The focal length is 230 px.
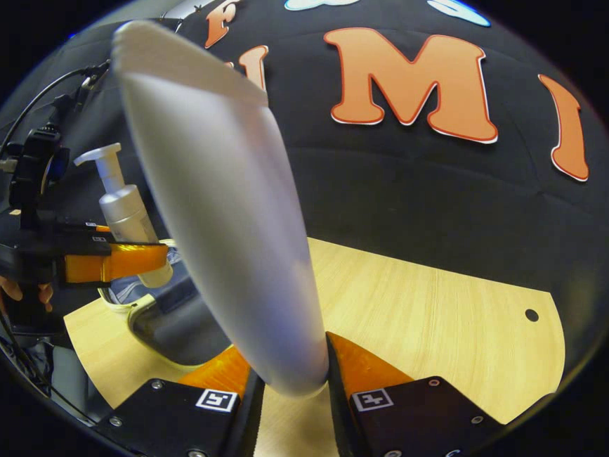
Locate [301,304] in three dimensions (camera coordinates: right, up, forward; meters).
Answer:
(-0.001, -0.032, 0.083)

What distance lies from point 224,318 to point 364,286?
18.46 inches

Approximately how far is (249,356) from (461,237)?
0.599 meters

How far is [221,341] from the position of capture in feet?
1.118

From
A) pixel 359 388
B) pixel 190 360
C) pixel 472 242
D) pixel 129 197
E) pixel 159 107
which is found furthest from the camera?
pixel 472 242

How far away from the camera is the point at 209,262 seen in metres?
0.065

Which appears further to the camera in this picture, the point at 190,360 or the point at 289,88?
the point at 289,88

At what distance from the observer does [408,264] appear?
57.2 cm

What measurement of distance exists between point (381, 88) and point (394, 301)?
51.2 centimetres

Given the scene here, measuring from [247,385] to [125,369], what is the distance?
0.346 meters

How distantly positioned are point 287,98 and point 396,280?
57.8 centimetres

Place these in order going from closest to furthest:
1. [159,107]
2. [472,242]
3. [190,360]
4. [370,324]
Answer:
[159,107] < [190,360] < [370,324] < [472,242]

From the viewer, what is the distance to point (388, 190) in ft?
1.765

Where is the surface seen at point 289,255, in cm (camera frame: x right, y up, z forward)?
(-0.5, -1.0, 7.8)

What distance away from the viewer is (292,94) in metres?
0.503

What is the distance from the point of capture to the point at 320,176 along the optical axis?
23.88 inches

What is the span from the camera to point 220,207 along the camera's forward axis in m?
0.061

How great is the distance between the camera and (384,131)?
1.518 feet

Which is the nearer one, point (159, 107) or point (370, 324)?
point (159, 107)

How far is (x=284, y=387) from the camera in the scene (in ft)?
0.299

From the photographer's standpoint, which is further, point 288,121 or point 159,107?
point 288,121

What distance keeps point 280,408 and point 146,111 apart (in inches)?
14.11

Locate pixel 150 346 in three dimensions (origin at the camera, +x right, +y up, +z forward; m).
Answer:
(-0.264, -0.223, 0.282)
